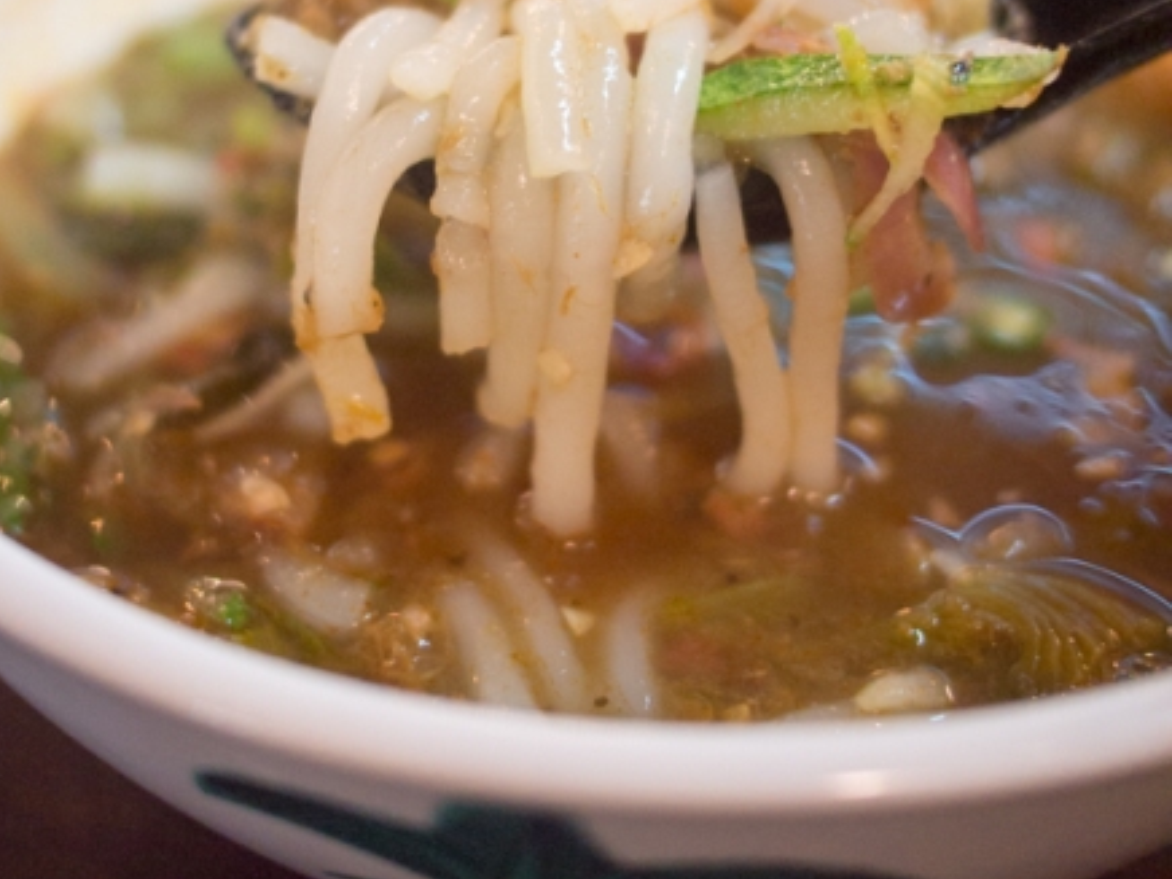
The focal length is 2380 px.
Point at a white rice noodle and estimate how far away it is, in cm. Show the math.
Pixel: (581, 302)
Endpoints: (555, 533), (608, 22)
Size in the image = √((608 - 555)² + (533 - 22)²) = 514 px
True size ≈ 5.1 cm
Distance from the camera = focal length × true size / size in the image = 2380 × 5.1 / 514 = 23.6 cm
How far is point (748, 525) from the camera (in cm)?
24.6
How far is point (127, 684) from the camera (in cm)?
19.9
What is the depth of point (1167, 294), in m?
0.270
